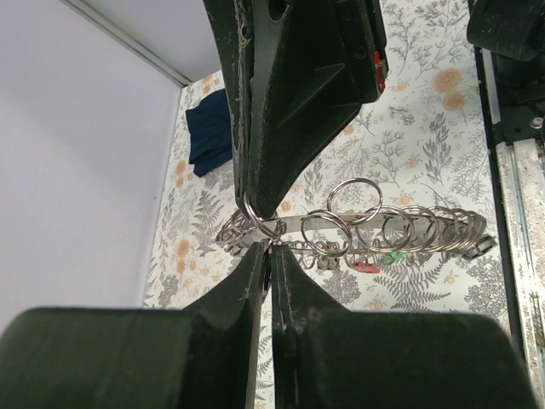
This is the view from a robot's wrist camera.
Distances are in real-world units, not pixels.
Measured point to point, point [200, 187] and point [232, 260] are 21.2 centimeters apart.
Point [216, 156] lies at roughly 74.1 centimeters from the camera.
The camera sees point [418, 99] at a depth of 51.3 centimeters.
Relative to the camera, point [512, 177] sits at a depth of 41.0 centimeters.
The camera sees point [370, 288] at a depth of 47.3 centimeters.
From the lens, point [200, 187] is about 76.6 centimeters away.
